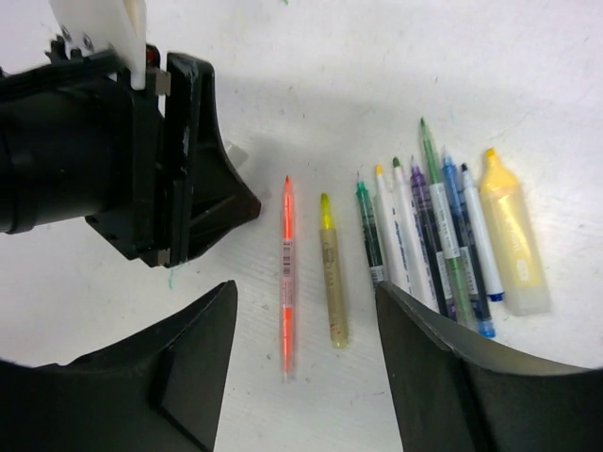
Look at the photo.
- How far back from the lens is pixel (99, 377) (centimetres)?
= 6
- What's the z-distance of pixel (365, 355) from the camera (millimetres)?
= 249
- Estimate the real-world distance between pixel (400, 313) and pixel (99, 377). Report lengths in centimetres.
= 8
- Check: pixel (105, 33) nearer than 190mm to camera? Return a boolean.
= True
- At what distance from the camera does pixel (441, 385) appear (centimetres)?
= 8
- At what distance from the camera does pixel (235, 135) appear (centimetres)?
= 28
